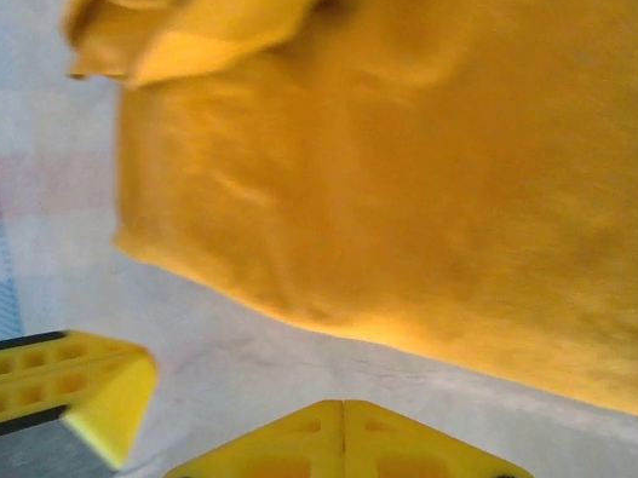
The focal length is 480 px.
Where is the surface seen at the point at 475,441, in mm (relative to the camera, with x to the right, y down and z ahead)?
(51, 66, 152)

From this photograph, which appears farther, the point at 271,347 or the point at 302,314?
the point at 271,347

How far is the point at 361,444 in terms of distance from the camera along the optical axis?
70mm

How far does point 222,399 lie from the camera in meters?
0.271

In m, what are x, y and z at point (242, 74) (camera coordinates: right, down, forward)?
(-0.028, -0.061, 0.178)

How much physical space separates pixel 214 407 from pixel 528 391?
195mm

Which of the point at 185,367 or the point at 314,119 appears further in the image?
the point at 185,367

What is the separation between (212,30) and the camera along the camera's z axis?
0.434 feet

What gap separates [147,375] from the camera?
0.192 m

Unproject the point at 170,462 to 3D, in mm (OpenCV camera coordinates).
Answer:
(-107, 162, 342)

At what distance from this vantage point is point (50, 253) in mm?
471

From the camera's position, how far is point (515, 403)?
0.140 metres

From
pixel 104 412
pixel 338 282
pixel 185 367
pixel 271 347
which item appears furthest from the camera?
pixel 185 367

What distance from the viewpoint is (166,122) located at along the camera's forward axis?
20.6cm

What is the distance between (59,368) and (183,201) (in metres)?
0.080

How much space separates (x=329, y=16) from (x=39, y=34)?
34.7 cm

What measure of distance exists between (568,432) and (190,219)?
0.517 feet

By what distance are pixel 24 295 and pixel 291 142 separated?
0.545 metres

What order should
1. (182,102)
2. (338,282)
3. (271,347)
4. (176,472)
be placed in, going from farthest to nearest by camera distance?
(271,347) → (182,102) → (338,282) → (176,472)

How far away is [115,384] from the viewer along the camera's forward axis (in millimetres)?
177

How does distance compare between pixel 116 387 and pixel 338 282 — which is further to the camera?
pixel 116 387

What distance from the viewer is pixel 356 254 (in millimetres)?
141

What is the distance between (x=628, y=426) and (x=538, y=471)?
0.032 metres
